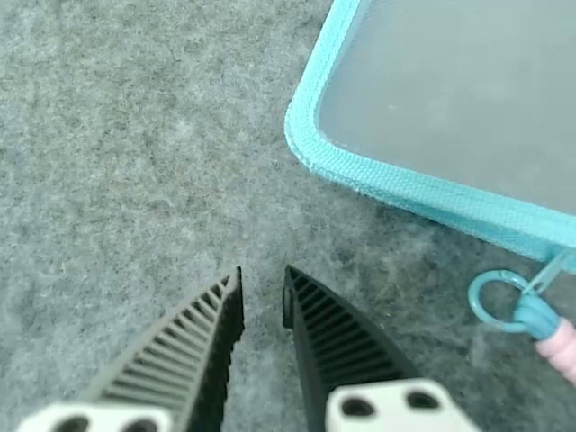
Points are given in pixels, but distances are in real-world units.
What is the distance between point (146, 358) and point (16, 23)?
177mm

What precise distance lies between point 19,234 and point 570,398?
0.20 m

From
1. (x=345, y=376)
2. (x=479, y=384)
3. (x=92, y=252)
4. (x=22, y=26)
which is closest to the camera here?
(x=345, y=376)

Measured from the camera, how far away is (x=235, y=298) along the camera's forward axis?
11.7 centimetres

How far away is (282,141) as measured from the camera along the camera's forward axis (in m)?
0.16

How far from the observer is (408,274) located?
0.14 m

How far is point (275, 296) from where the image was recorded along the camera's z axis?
0.478 feet

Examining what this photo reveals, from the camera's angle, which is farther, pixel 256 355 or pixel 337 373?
pixel 256 355

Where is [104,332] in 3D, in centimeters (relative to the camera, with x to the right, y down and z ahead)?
(-6.5, 4.1, 14.5)

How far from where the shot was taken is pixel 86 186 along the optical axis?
6.28 inches

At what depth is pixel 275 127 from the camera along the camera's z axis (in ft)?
0.53

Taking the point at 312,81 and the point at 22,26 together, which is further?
the point at 22,26

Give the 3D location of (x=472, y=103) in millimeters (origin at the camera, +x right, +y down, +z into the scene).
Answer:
(73, -45, 160)

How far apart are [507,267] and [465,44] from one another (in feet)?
0.30

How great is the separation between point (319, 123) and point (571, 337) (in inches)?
4.44

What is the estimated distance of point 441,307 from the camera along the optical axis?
13.9 cm

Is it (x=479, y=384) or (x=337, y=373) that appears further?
(x=479, y=384)

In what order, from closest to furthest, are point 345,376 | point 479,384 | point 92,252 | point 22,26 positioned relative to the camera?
point 345,376, point 479,384, point 92,252, point 22,26

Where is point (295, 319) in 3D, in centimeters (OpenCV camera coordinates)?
(0.2, 2.8, 11.1)

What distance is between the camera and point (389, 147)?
0.514 feet

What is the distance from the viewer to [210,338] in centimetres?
9.6

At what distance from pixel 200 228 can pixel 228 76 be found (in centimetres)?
6.5

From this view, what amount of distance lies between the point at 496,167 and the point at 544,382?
7.5cm
